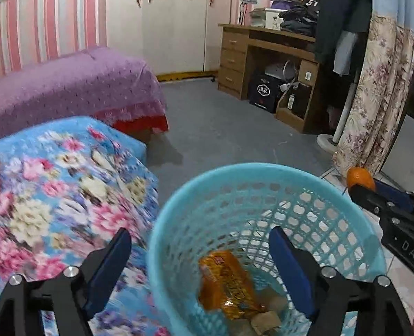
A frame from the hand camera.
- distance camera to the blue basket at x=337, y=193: 24.1 centimetres
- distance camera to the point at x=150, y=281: 14.3 centimetres
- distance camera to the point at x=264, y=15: 171.8 centimetres
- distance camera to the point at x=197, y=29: 221.0 centimetres
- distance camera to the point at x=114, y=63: 89.3 centimetres
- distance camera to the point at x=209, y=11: 212.6 centimetres
